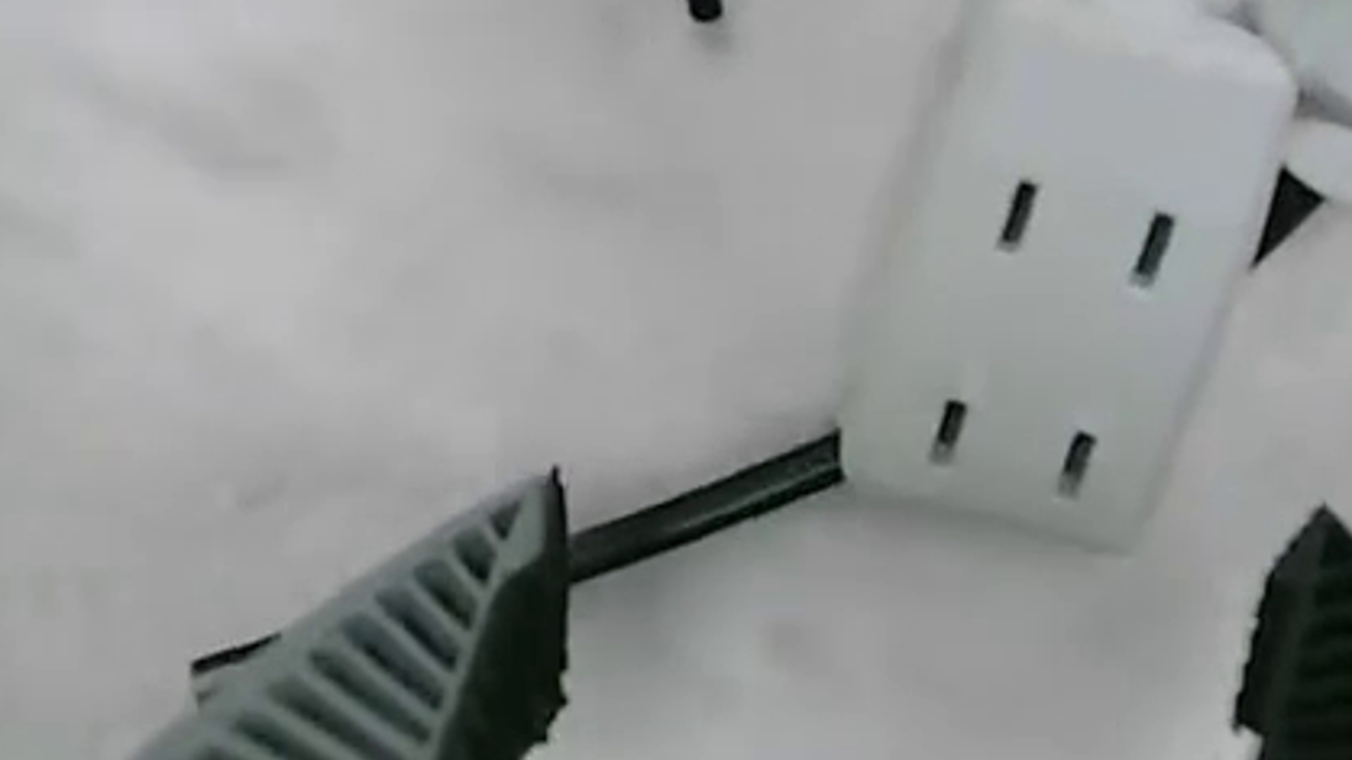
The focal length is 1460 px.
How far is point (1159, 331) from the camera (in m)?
0.141
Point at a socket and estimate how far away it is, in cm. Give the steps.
Pixel: (1056, 276)
Edge pixels: (906, 194), (1224, 314)
Span in pixels = sqrt((1224 - 906)^2 + (314 - 194)^2) = 340 px
Real span: about 3.2 cm
Distance = focal length * real span / span in pixels = 1460 * 3.2 / 340 = 13.7 cm
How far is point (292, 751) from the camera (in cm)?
9.2
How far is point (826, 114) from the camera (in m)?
0.148
